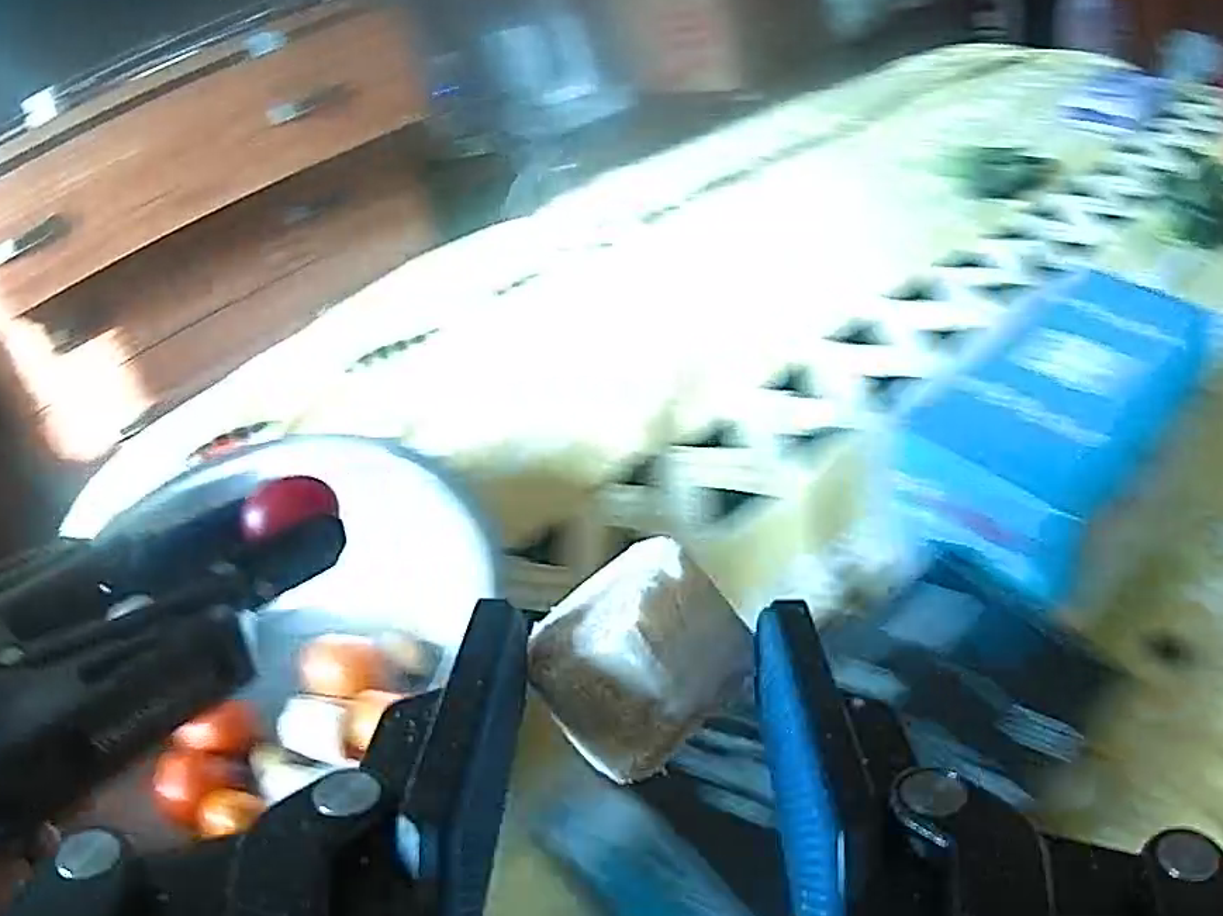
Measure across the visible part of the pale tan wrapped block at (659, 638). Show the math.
True span ≈ 2.9 cm
Opposite edges: (562, 728), (717, 587)
Span in pixels = √((717 − 562)² + (728 − 587)²) = 210 px
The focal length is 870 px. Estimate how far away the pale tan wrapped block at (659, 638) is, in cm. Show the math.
Depth = focal length × true span / span in pixels = 870 × 2.9 / 210 = 12.0 cm
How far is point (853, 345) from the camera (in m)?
0.607
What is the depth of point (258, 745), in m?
0.390
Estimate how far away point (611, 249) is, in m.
0.807
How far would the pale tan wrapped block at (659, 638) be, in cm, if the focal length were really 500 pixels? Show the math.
Depth = focal length × true span / span in pixels = 500 × 2.9 / 210 = 6.9 cm
